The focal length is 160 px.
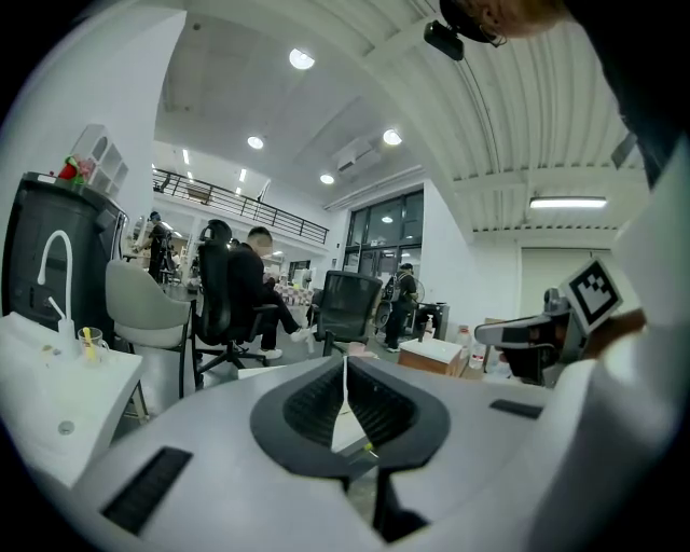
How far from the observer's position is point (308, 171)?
18.855 ft

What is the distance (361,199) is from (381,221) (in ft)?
3.93

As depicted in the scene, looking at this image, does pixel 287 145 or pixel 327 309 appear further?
pixel 287 145

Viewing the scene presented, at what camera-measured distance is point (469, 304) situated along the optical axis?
3060mm

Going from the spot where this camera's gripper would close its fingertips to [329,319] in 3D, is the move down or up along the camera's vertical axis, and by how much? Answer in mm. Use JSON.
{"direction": "down", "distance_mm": 315}

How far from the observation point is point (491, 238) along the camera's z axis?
113.50 inches

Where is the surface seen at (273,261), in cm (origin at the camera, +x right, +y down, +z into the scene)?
(-311.1, -65.0, 674.4)

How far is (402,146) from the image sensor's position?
3996mm

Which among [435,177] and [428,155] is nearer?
[428,155]

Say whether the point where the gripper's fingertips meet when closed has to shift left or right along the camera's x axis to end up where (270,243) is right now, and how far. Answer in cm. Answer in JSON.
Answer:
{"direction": "left", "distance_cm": 63.2}

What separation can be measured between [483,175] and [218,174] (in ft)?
24.19

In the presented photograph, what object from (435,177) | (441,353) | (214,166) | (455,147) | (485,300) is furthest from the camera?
(214,166)

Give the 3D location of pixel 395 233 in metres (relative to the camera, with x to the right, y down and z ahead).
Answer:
(1.685, -1.437, 5.206)

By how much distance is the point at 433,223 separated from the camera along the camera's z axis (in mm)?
3937

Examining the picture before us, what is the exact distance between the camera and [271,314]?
134.6 centimetres

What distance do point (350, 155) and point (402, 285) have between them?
441.8cm

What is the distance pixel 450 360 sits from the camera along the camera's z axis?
0.97 metres

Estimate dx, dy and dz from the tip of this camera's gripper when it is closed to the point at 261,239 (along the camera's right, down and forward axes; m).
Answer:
(-0.675, -0.346, 1.096)

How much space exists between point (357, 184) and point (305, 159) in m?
2.23

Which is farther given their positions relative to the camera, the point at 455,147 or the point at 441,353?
the point at 455,147

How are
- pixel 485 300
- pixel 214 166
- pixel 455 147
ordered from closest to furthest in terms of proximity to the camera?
pixel 455 147 < pixel 485 300 < pixel 214 166

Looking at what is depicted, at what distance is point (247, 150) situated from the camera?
14.543ft

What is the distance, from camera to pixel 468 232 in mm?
2873

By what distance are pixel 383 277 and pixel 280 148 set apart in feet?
18.95

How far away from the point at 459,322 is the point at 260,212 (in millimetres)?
7045

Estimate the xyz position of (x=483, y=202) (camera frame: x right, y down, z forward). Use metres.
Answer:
(2.317, -1.241, 2.089)

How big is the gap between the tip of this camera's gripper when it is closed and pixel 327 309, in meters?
1.27
